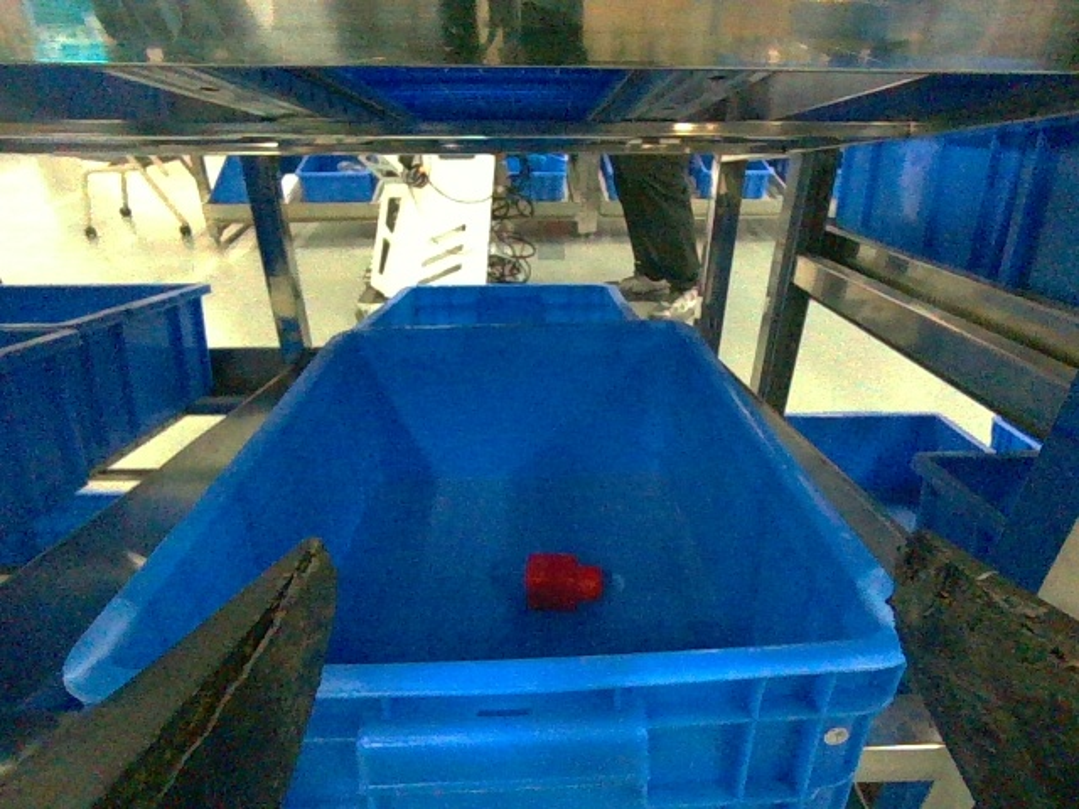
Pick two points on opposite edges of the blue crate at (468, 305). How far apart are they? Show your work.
True span: about 32.5 cm
Edges: (383, 307), (624, 303)
Apparent span = sqrt((624 - 383)^2 + (307 - 303)^2) = 241 px
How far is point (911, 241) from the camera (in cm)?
83.2
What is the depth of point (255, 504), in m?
0.392
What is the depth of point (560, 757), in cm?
24.7
